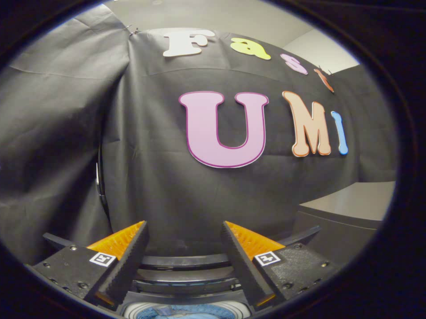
Query: Tell me how far into the scene pixel (150, 70) sits, measured from the camera. I need it in m. Round it. Number only.
Result: 0.44
Query: Tell me how far into the scene pixel (92, 82) sits, measured from the camera. I need it in m. Round it. Number only.
Result: 0.25
Query: Tell me how far into the scene pixel (75, 206) sits, measured from the camera. I need it in m. Round it. Number only.
Result: 0.22
Query: Tell me how far into the scene pixel (230, 141) sits, measured from the camera. I need it in m. Round it. Number only.
Result: 0.48
